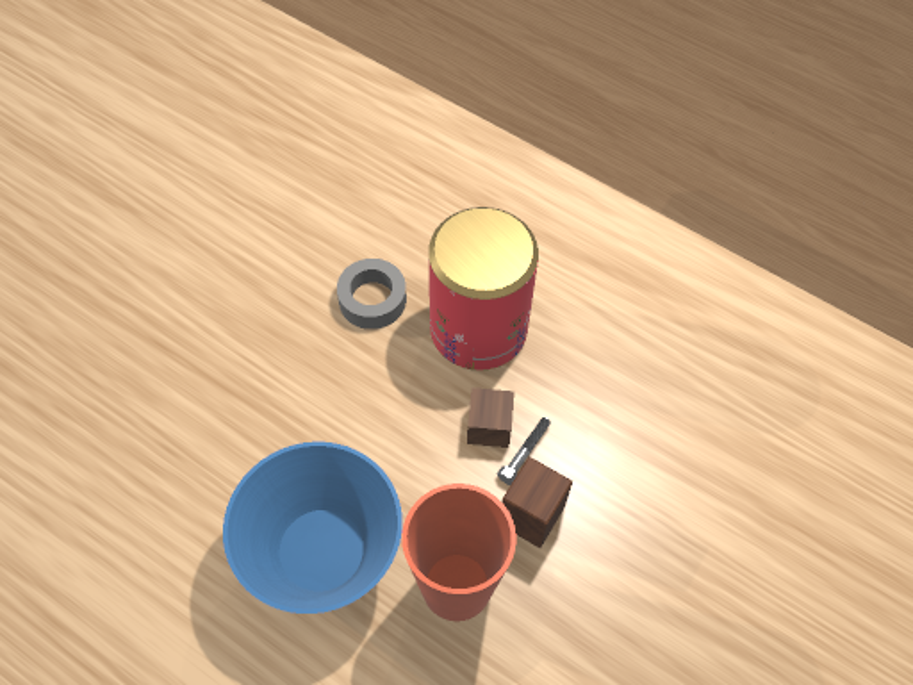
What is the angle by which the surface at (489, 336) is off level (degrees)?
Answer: around 90°
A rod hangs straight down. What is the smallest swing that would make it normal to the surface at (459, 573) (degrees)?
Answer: around 0°
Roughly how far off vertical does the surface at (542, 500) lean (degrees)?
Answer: around 90°
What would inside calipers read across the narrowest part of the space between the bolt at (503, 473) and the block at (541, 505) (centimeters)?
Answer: around 0.5 cm
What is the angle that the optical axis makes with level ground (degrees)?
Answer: around 61°
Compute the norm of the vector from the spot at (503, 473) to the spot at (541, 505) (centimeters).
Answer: around 5.8 cm
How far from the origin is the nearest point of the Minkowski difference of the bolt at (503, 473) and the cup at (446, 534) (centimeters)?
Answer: around 5.6 cm
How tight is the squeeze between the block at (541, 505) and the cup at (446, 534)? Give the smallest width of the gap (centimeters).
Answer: around 2.3 cm
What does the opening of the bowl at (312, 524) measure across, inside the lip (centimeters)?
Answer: around 10.7 cm
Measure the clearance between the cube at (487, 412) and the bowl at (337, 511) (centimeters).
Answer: around 7.6 cm
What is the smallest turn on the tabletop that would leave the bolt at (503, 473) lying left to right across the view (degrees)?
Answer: around 56°
